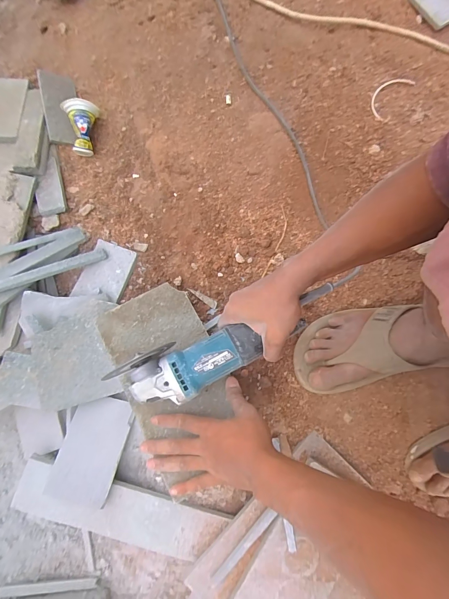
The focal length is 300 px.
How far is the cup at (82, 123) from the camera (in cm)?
59.6
